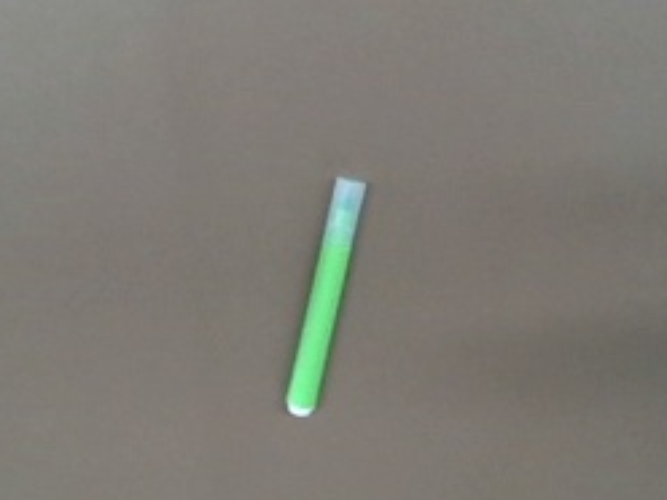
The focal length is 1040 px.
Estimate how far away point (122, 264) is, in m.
0.563
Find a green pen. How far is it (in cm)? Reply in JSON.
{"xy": [345, 194], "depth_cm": 54.4}
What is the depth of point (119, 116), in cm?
54.4
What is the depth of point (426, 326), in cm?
56.6
